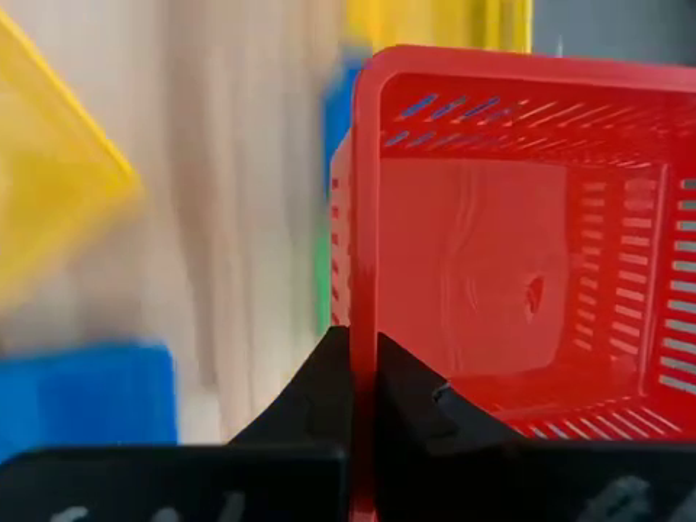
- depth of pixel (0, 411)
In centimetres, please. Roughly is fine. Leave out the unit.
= 25
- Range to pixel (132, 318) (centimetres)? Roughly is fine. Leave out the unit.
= 31
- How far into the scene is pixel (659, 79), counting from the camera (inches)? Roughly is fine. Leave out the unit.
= 4
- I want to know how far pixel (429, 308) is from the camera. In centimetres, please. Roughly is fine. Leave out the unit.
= 19
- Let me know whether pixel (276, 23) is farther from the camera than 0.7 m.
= No.
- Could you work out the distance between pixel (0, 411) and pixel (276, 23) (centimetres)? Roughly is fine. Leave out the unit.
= 30
